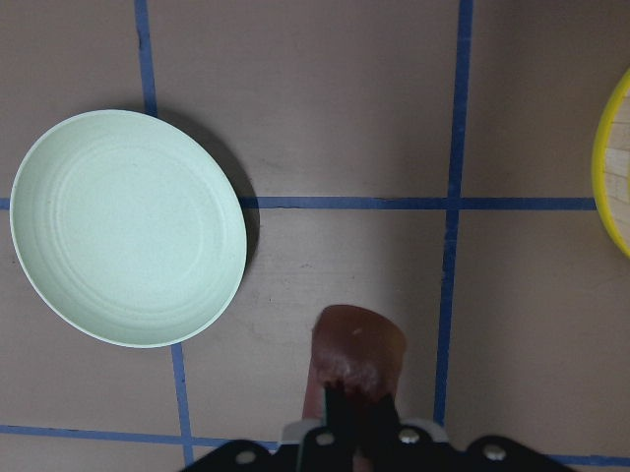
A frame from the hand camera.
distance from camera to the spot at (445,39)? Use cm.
About 33.3 cm from the camera.
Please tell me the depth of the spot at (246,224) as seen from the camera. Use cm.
Somewhere near 38.5 cm.
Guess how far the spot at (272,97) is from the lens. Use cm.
Close to 35.6 cm.
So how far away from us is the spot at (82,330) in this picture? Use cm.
The camera is 39.7 cm from the spot at (82,330).
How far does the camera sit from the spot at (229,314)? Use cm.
Roughly 40.9 cm.
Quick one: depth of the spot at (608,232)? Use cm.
I'd estimate 35.4 cm.
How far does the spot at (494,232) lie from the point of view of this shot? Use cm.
Roughly 36.6 cm.
